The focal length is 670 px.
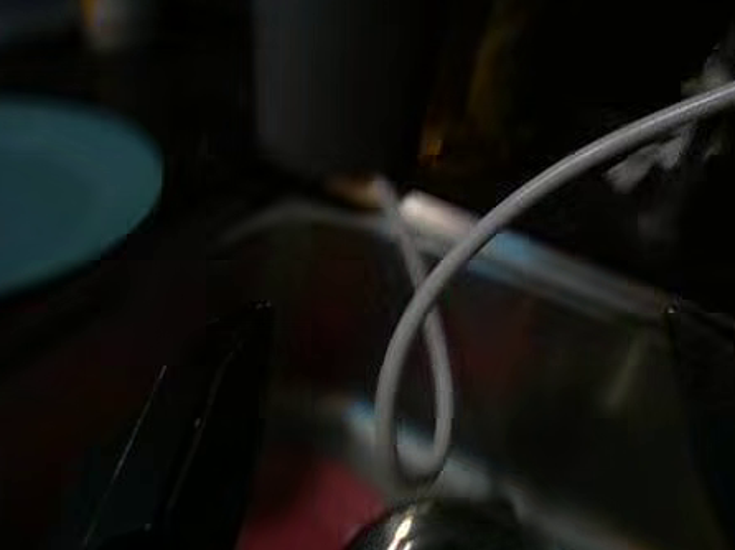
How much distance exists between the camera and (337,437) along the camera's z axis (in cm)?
52.4

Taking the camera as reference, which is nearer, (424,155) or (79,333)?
(79,333)

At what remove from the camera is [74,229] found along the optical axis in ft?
1.242

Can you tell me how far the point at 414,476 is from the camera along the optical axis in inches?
15.33

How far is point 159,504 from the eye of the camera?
0.226 feet

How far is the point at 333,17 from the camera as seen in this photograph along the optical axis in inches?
15.29

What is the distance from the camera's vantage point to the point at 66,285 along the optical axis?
0.365 meters

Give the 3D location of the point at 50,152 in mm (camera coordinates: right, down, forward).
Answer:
(-202, -79, 429)

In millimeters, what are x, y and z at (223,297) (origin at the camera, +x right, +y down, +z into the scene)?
(-96, 14, 450)

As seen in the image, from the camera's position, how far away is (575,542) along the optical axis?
47.5 cm

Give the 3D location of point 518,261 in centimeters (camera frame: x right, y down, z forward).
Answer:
(10.2, -1.0, 43.9)

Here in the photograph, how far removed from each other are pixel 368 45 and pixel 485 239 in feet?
0.512

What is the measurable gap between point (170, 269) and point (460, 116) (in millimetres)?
212

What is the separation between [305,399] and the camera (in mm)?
531

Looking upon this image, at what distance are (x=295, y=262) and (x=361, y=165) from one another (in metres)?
0.084

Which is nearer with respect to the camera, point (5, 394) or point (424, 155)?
point (5, 394)

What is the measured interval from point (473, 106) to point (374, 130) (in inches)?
2.71

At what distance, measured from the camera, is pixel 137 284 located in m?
0.391

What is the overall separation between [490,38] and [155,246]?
0.800ft

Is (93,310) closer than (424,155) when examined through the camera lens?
Yes

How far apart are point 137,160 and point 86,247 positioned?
3.35 inches
